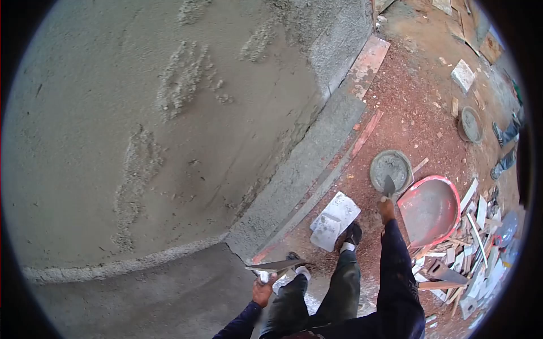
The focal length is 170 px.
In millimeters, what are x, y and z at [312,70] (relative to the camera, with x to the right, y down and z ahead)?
(223, -455, 709)

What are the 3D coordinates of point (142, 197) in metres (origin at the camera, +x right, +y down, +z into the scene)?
(-0.418, 0.106, 0.475)

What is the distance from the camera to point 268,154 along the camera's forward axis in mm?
950

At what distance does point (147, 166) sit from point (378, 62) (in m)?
1.425

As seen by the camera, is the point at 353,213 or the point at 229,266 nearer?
the point at 353,213

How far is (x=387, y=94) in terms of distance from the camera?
2.923 ft

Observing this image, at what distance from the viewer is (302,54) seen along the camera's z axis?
580mm

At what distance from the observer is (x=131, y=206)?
1.474 feet

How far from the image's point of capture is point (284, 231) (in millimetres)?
1194

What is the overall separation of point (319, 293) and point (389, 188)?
99.6 cm

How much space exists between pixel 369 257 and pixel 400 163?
0.664 metres

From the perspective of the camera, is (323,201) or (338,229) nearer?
(338,229)

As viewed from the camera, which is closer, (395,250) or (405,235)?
(395,250)

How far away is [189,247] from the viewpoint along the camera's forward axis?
3.320 ft

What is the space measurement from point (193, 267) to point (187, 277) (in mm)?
113

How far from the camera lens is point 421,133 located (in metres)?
0.790

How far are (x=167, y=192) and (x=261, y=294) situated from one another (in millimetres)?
480

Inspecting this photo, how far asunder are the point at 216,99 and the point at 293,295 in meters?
0.889

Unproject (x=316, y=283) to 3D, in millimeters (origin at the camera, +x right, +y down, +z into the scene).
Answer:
(400, 925, 1092)

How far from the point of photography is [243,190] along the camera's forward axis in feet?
3.387

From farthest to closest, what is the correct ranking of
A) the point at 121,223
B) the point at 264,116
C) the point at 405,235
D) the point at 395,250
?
the point at 405,235 → the point at 264,116 → the point at 121,223 → the point at 395,250

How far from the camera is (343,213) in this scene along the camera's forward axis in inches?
38.84

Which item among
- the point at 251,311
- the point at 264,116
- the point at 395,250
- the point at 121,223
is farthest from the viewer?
the point at 264,116
